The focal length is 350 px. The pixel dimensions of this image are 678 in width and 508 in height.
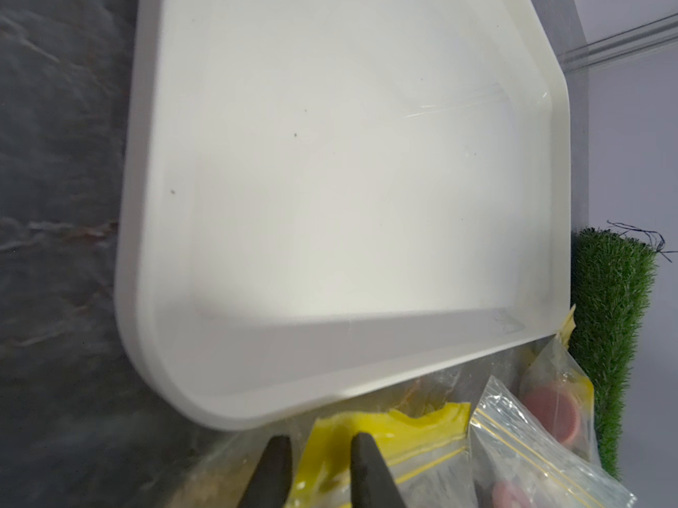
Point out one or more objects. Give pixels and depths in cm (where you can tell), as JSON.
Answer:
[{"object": "tray", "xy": [351, 371]}, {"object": "turf mat", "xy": [608, 328], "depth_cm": 46.9}, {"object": "ziploc bag", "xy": [405, 425]}]

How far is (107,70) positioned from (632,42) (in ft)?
2.829

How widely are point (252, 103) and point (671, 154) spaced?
2.608 ft

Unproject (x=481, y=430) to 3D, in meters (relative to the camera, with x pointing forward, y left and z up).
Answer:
(0.204, -0.081, -0.095)

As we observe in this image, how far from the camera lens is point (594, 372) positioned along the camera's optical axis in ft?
1.533

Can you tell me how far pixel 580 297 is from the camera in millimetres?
497

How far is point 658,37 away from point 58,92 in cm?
87.6

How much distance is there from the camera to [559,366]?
296 mm

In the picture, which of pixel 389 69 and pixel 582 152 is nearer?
pixel 389 69

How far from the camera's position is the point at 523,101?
0.997 feet

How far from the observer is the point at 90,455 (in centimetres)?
7.2

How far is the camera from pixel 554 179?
0.362 metres

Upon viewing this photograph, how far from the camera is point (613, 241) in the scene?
493 mm

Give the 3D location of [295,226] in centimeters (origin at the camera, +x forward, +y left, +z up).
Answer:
(10.9, 1.4, 0.8)

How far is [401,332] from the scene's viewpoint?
15.6 centimetres

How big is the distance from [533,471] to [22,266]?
0.267m

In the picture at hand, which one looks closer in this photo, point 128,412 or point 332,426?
point 128,412
